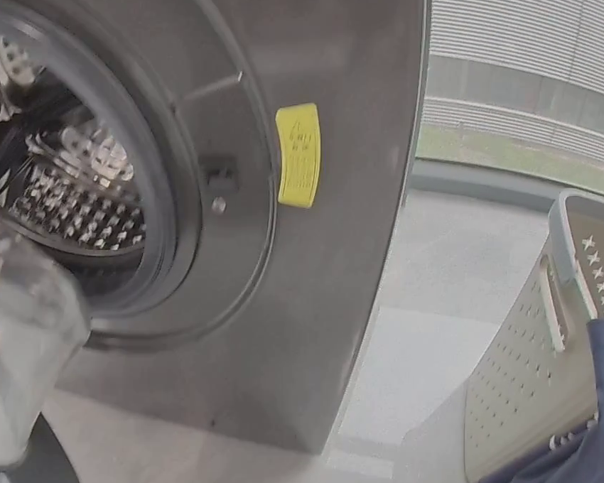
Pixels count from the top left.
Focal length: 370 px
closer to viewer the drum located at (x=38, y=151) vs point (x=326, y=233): point (x=326, y=233)
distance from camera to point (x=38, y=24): 15.7 cm
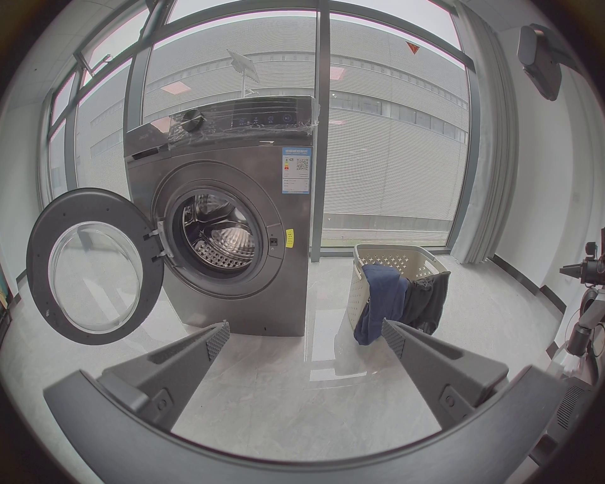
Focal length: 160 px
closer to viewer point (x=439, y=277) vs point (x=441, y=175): point (x=439, y=277)
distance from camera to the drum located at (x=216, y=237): 53.0 cm
